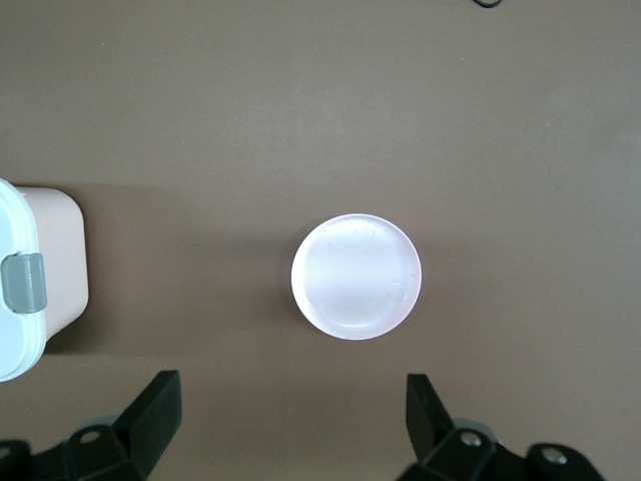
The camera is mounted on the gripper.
Can you tell me which is farther away, pixel x=385, y=111 or pixel x=29, y=302? pixel x=385, y=111
Can you tell me which is farther away, pixel x=47, y=201 or pixel x=482, y=234? pixel x=482, y=234
Tell me the distance from the viewpoint to pixel x=153, y=204. Use cm. Leave out the unit. 55.6
What's the distance from my viewpoint to pixel x=453, y=115 (cm)? Leave out the unit. 53.8
What's the distance to pixel x=5, y=143 from the camera position (cm)? Leave out the unit. 54.2
In three-dimensional space, how far apart are pixel x=5, y=143 and pixel x=482, y=234 (cm)? Leave out the unit. 69.3
Quick check: how far is pixel x=47, y=201 from pixel x=153, y=204 (cm)? Leave out the unit. 12.6
